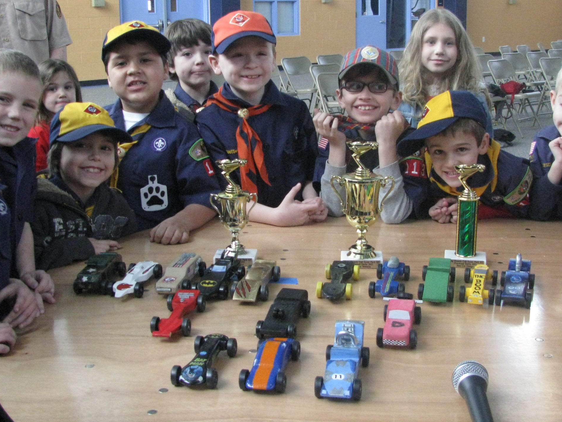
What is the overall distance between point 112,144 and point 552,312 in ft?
4.74

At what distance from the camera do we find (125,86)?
2.35m

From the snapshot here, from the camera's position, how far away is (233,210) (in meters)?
1.74

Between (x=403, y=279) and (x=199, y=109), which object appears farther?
(x=199, y=109)

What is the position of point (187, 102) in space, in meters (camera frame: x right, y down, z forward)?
(-0.43, -0.50, 2.99)

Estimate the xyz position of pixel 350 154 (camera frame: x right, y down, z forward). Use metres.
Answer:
(0.25, -0.20, 2.30)

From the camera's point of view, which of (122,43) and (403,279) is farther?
(122,43)

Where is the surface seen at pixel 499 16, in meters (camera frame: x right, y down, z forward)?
(5.52, -4.91, 16.12)

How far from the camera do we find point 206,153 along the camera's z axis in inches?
92.9

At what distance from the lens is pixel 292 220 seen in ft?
6.87

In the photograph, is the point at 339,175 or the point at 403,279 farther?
the point at 339,175

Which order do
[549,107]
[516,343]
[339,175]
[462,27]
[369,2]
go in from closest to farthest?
[516,343] < [339,175] < [462,27] < [549,107] < [369,2]

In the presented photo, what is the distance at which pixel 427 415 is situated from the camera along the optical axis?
1.01 metres

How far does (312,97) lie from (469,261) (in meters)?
7.62

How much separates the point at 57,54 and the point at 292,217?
2441 mm

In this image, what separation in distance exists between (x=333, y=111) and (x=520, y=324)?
8.36 meters

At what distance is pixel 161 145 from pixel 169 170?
0.31 feet

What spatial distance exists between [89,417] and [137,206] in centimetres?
140

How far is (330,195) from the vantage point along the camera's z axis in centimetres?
221

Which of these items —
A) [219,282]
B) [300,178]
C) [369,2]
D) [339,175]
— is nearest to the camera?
[219,282]

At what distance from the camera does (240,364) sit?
119cm

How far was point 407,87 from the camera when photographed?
2.87 m

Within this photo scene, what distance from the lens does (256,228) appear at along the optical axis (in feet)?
6.93
